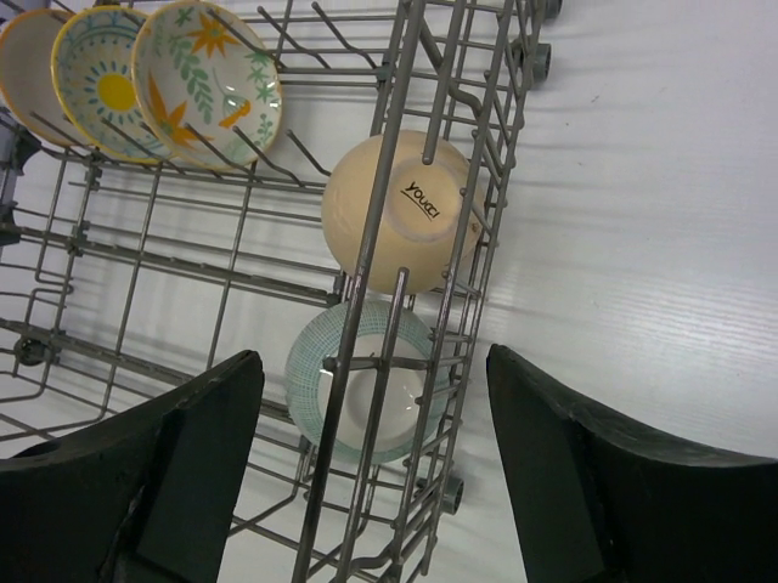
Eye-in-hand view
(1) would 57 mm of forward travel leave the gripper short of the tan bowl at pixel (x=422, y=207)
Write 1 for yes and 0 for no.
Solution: 1
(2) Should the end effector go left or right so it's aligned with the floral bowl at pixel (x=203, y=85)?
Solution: left
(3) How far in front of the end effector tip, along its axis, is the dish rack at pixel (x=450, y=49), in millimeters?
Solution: 111 mm
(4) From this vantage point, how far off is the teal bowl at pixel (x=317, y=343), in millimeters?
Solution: 300 mm
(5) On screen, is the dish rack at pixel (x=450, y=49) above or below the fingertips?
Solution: above
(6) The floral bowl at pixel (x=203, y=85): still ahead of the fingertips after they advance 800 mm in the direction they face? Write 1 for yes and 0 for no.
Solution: 0
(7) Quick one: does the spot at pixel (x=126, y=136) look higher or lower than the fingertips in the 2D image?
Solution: higher
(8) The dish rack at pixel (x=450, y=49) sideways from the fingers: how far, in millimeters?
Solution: right 29 mm
